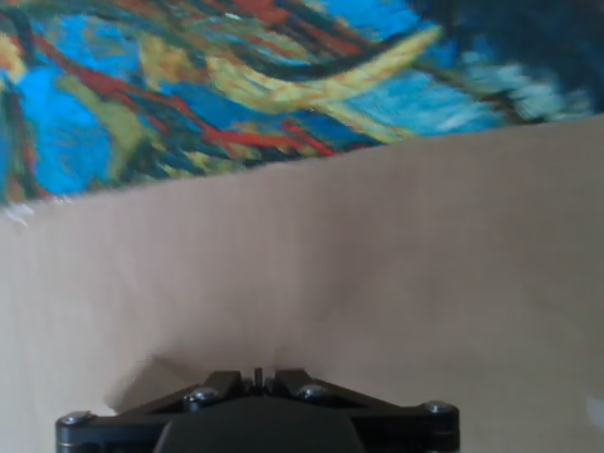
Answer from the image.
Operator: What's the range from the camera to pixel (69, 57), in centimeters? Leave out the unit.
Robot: 26.2
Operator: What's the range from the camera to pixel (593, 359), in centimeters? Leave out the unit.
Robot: 27.3
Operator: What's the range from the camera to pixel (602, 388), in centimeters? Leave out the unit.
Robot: 27.4
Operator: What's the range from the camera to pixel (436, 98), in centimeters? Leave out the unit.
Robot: 26.3
